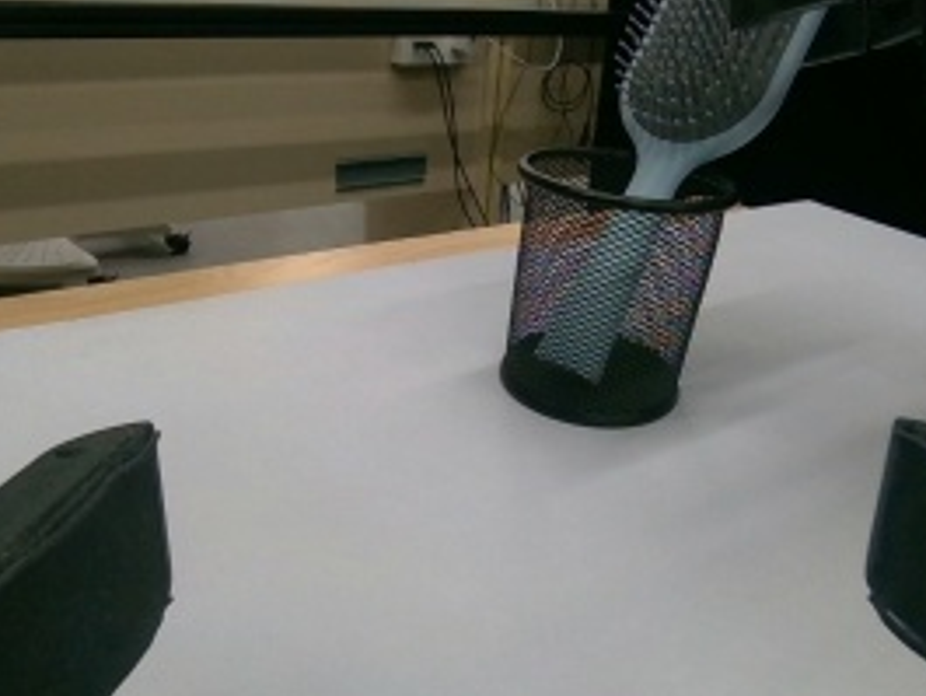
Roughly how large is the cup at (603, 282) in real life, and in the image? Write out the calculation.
True span ≈ 12.0 cm
Edge pixels: (570, 422), (632, 163)
Span in pixels = √((632 - 570)² + (422 - 163)²) = 266 px
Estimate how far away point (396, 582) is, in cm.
23.8
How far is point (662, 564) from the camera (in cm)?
25.2
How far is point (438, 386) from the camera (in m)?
0.348
